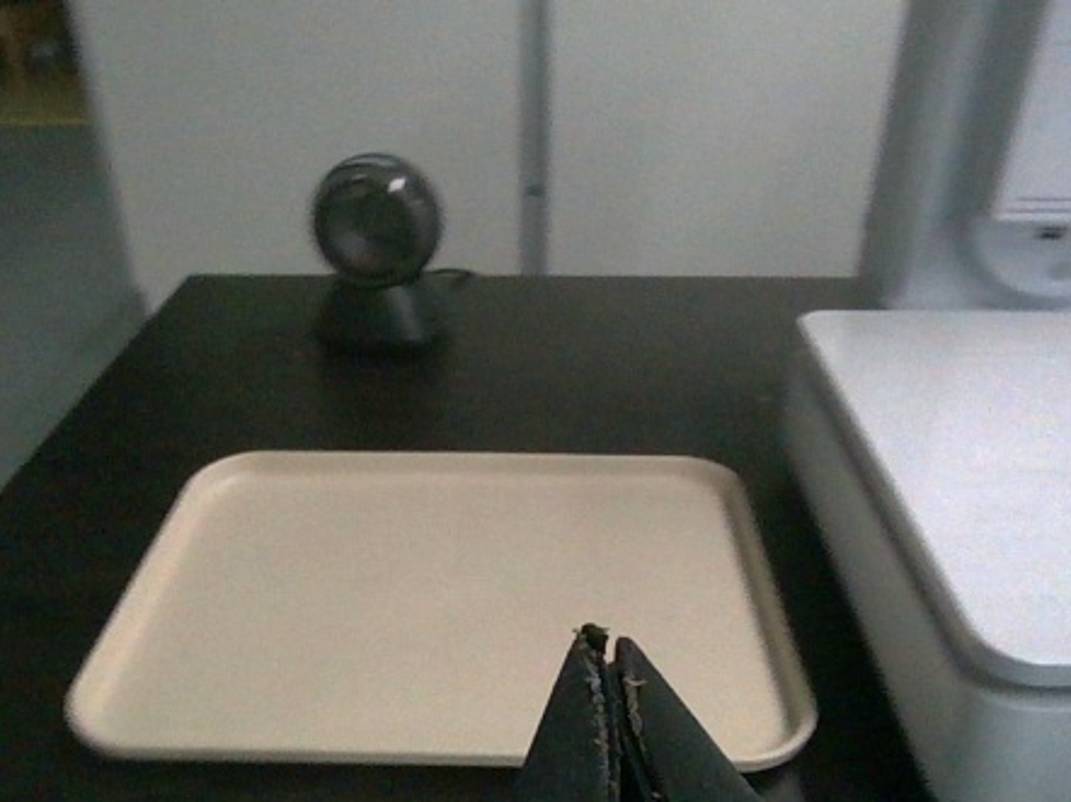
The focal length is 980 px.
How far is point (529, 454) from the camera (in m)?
0.58
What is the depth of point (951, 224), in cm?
58.6
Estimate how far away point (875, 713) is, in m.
0.40
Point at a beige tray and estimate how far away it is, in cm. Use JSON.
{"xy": [325, 604], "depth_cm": 46.7}
